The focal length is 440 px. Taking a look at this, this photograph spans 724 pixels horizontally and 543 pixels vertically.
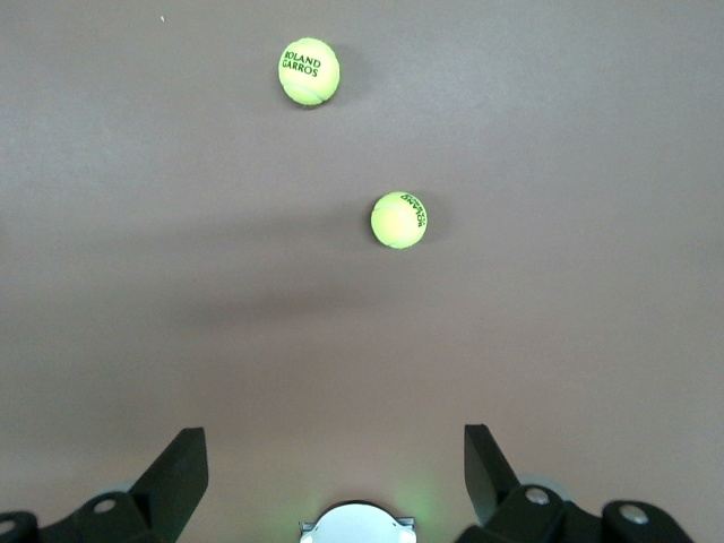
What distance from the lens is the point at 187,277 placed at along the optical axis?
59.8cm

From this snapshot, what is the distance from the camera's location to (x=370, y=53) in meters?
0.511

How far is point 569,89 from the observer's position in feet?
1.699

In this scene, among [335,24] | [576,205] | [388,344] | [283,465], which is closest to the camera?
[335,24]

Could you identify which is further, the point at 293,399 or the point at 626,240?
the point at 293,399

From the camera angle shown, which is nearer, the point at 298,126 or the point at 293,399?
the point at 298,126

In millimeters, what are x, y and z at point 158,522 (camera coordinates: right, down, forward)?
(-55, 67, 116)

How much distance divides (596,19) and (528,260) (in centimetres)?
29.0

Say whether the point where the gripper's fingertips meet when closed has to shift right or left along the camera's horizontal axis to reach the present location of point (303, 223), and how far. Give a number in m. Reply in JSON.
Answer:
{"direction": "left", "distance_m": 0.069}

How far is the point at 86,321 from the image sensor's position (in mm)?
621

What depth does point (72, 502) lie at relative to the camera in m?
0.719

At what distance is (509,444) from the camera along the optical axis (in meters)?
0.665

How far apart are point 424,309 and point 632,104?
358mm

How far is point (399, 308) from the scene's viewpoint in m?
0.605

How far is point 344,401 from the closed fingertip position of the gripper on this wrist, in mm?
503

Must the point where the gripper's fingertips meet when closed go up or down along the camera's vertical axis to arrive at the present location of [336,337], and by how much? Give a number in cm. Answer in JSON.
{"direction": "down", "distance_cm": 3.1}

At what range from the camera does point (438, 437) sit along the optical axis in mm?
664

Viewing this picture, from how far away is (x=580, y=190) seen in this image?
1.811ft

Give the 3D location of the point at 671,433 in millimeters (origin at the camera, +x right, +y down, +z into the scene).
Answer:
(464, 243, 655)

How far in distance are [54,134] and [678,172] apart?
78.4cm

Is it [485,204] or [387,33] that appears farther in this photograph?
[485,204]

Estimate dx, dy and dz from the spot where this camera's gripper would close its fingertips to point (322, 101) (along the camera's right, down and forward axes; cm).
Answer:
(-3.7, -25.8, 34.0)

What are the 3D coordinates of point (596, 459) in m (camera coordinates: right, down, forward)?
(0.359, 0.289, 0.671)

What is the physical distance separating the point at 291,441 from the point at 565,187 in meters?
0.534

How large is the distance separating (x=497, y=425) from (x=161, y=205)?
0.571 meters

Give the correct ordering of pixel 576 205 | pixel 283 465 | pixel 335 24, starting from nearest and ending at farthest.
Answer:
pixel 335 24
pixel 576 205
pixel 283 465

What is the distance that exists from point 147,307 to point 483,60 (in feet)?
1.786
